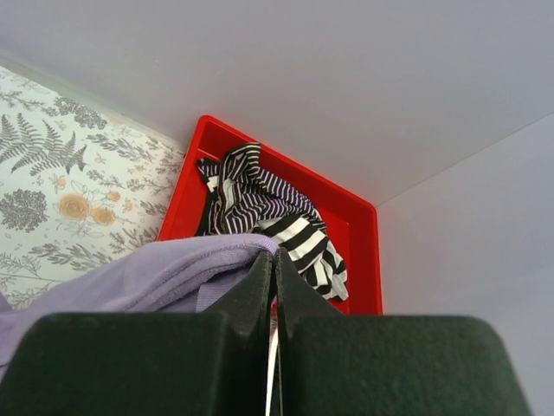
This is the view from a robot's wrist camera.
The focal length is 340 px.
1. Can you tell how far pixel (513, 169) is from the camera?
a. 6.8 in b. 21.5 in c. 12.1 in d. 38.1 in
b
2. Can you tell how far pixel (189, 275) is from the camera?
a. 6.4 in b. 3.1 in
a
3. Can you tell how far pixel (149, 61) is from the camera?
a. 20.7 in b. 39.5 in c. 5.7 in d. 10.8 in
a
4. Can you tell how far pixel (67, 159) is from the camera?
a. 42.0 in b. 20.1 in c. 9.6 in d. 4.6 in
b
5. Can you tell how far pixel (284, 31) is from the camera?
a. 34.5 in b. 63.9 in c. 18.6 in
c
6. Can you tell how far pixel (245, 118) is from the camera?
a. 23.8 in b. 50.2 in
a
